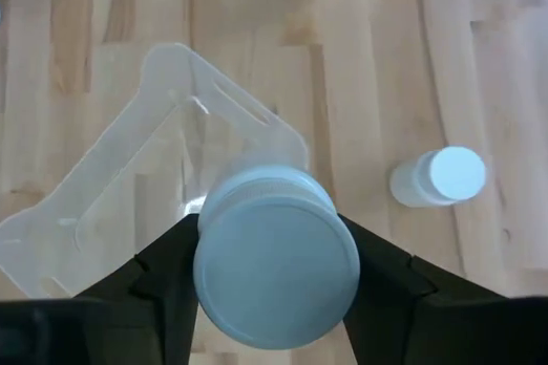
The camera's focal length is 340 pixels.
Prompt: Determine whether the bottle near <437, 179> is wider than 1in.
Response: Yes

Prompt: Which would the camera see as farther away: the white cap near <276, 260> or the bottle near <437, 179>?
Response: Farther: the bottle

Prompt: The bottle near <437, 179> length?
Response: 3in.

